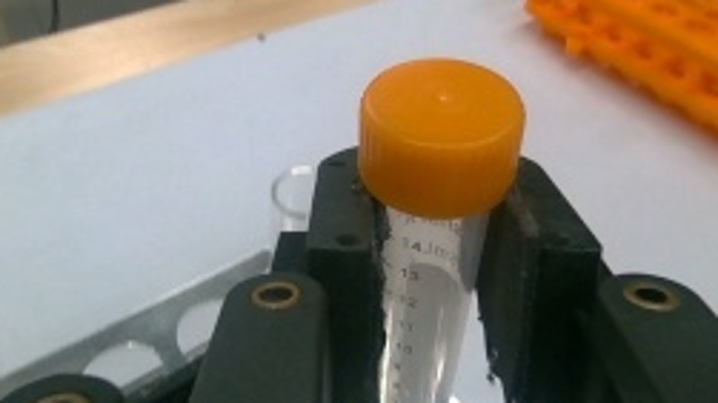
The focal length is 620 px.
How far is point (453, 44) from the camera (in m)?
0.397
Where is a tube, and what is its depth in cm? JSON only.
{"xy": [439, 278], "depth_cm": 9.8}
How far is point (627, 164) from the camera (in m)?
0.323
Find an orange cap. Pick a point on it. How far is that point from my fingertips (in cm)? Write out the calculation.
Where the fingertips would meet: at (415, 202), depth: about 11.2 cm
Orange cap: at (441, 138), depth: about 8.6 cm
Forward = object depth - fingertip depth = 8.6 - 11.2 = -2.6 cm
Right of the fingertips: about 0.1 cm
Down from the fingertips: about -0.9 cm
Distance = sqrt(forward^2 + right^2 + down^2) = sqrt((-2.6)^2 + 0.1^2 + (-0.9)^2) = 2.8 cm
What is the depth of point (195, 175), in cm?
29.7
